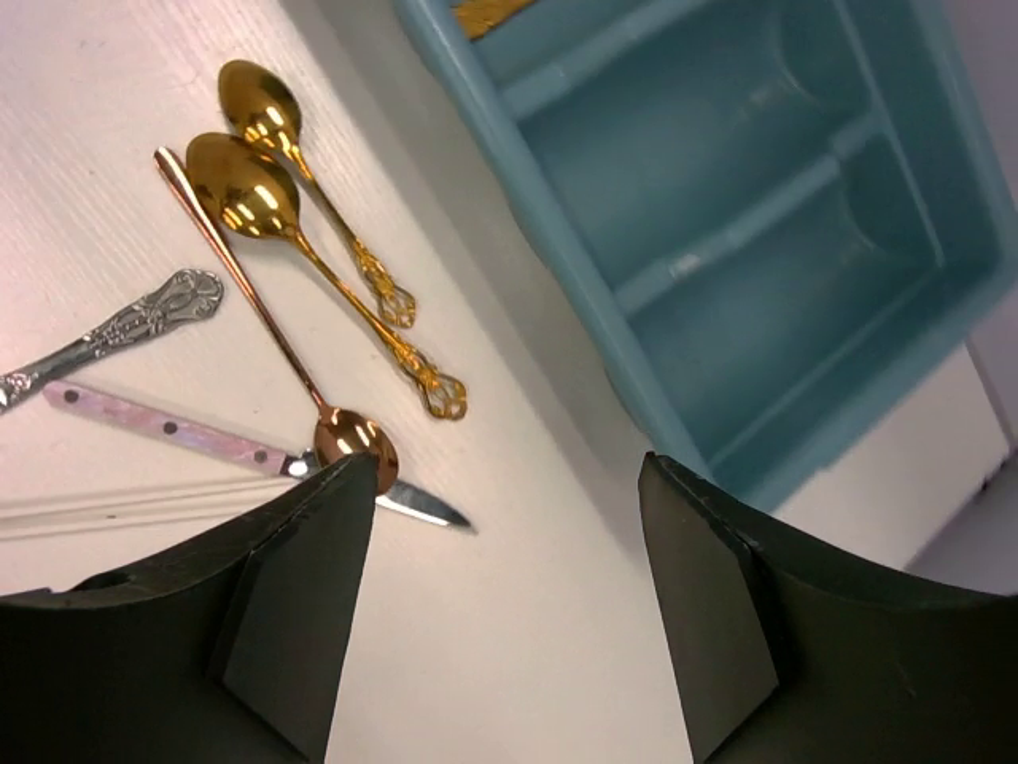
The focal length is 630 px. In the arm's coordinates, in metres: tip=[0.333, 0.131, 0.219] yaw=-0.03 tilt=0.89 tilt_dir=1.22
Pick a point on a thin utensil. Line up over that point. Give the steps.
Thin utensil: at (344, 433)
Spot straight below the gripper: (369, 408)
Error right in the image ≈ -0.016 m
Error up in the image ≈ -0.012 m
Image right, in the arm's axes = (cos(yaw), sin(yaw)) = (cos(-0.03), sin(-0.03)) = (1.000, -0.030)
Image up, in the arm's axes = (-sin(yaw), cos(yaw)) = (0.030, 1.000)
Move = error right × image right + error up × image up = -0.016 × (1.000, -0.030) + (-0.012) × (0.030, 1.000) = (-0.016, -0.012) m
Goal = tip + move = (0.333, 0.131) + (-0.016, -0.012) = (0.317, 0.119) m
Length of the move = √((-0.016)² + (-0.012)²) = 0.02000 m
Lined up to begin with (within 0.02 m)? 0.02000 ≥ 0.02, so no
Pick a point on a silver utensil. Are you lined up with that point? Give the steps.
Silver utensil: at (188, 298)
Spot straight below the gripper: (369, 408)
Error right in the image ≈ -0.092 m
Error up in the image ≈ 0.058 m
Image right, in the arm's axes = (cos(yaw), sin(yaw)) = (cos(-0.03), sin(-0.03)) = (1.000, -0.030)
Image up, in the arm's axes = (-sin(yaw), cos(yaw)) = (0.030, 1.000)
Move = error right × image right + error up × image up = -0.092 × (1.000, -0.030) + 0.058 × (0.030, 1.000) = (-0.090, 0.061) m
Goal = tip + move = (0.333, 0.131) + (-0.090, 0.061) = (0.243, 0.192) m
Length of the move = √((-0.090)² + 0.061²) = 0.109 m
Lined up (within 0.02 m)? 0.109 ≥ 0.02, so no
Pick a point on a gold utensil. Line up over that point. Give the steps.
Gold utensil: at (256, 99)
Spot straight below the gripper: (369, 408)
Error right in the image ≈ -0.058 m
Error up in the image ≈ 0.160 m
Image right, in the arm's axes = (cos(yaw), sin(yaw)) = (cos(-0.03), sin(-0.03)) = (1.000, -0.030)
Image up, in the arm's axes = (-sin(yaw), cos(yaw)) = (0.030, 1.000)
Move = error right × image right + error up × image up = -0.058 × (1.000, -0.030) + 0.160 × (0.030, 1.000) = (-0.053, 0.162) m
Goal = tip + move = (0.333, 0.131) + (-0.053, 0.162) = (0.280, 0.293) m
Length of the move = √((-0.053)² + 0.162²) = 0.170 m
Lined up to begin with (within 0.02 m)? 0.170 ≥ 0.02, so no
